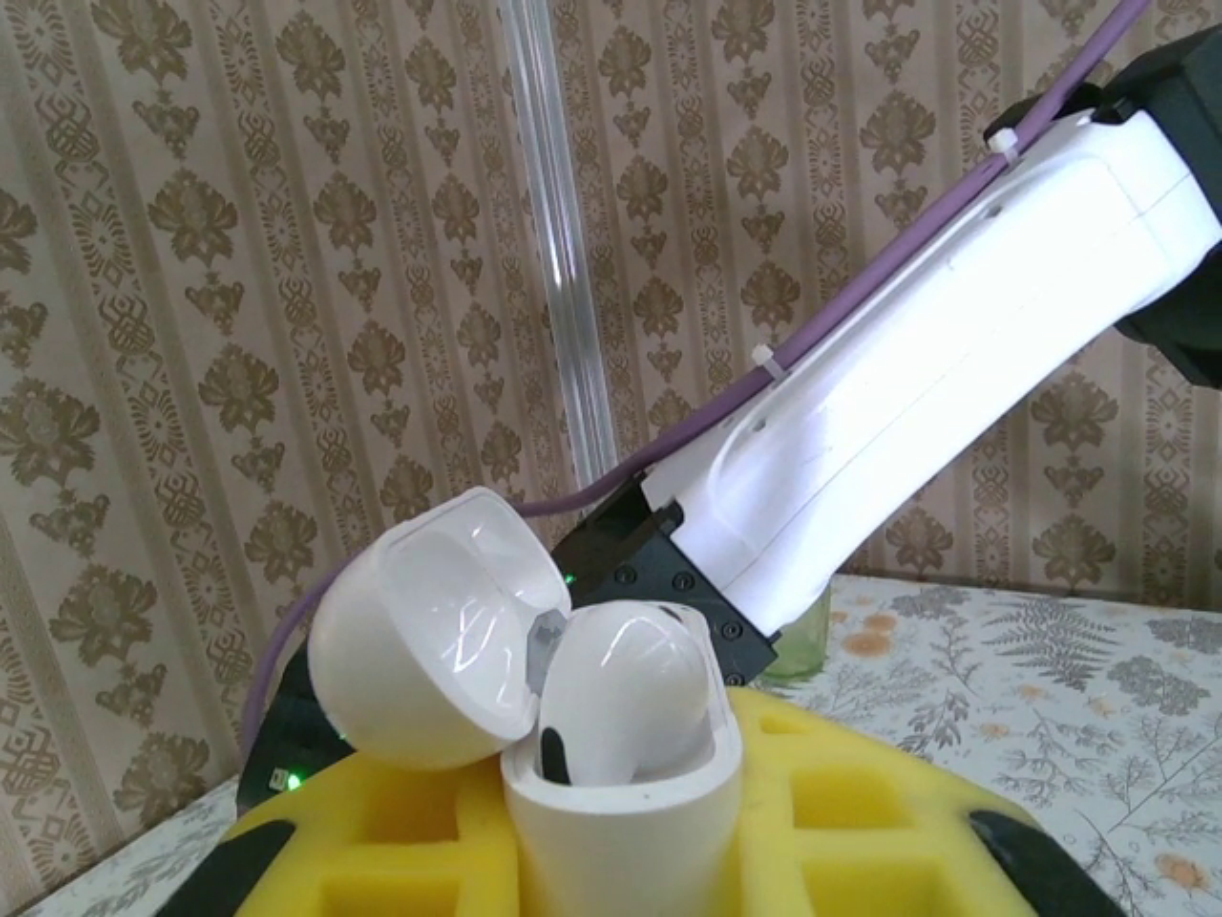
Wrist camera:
If an outpainting tool extended the scene outward past the lid, away from the earbud at (625, 688), which border would grow, right or left?
a: left b: right

a

Which way would a fan aimed from the lid at the earbud at (625, 688) push the air, left or right as seen by the camera?
a: left b: right

b

